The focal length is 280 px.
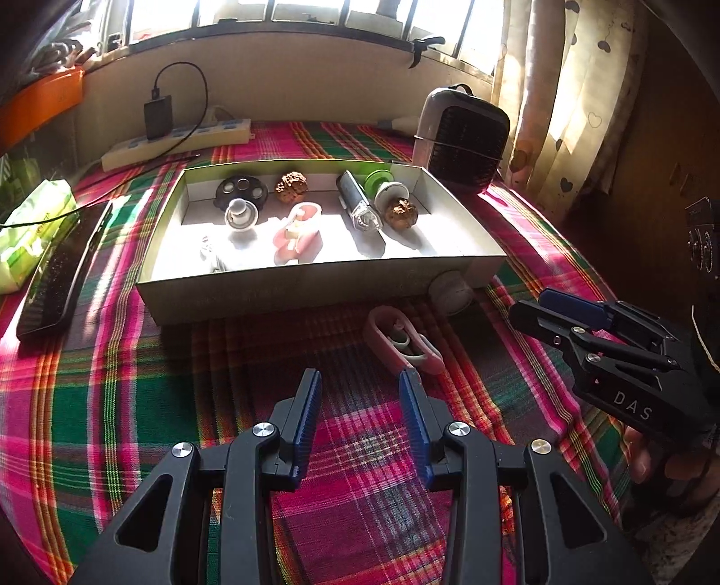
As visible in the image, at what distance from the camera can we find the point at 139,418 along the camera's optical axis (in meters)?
0.10

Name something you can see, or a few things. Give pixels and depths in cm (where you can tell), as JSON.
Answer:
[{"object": "metal cylinder", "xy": [358, 207], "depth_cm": 20.7}, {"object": "black phone", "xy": [63, 270]}, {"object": "shallow white-lined box", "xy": [293, 293], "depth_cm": 14.8}, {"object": "pale round knob", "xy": [450, 293], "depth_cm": 16.8}, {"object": "green tissue pack", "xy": [32, 230]}, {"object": "power strip", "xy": [216, 137], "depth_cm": 30.8}]

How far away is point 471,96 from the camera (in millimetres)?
239

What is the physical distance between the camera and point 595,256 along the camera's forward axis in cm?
76.1

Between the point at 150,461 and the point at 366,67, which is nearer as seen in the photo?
the point at 150,461

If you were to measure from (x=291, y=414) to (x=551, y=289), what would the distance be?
18.5 centimetres

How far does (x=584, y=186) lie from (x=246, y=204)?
1.01 metres

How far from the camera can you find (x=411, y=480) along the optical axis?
0.367 ft

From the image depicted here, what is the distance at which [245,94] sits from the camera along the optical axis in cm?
37.1

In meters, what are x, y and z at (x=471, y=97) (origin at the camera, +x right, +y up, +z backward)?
(0.131, 0.245, -0.239)

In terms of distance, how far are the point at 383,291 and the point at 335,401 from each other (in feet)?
0.24

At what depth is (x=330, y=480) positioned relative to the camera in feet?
0.35

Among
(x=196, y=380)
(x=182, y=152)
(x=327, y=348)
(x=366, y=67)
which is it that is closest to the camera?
(x=196, y=380)

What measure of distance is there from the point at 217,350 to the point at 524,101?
584 mm

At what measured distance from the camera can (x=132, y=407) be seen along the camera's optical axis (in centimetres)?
10.2

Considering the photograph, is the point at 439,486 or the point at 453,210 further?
the point at 453,210

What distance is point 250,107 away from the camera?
396 millimetres

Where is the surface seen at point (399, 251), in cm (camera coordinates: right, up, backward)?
(3.2, 4.3, -21.7)
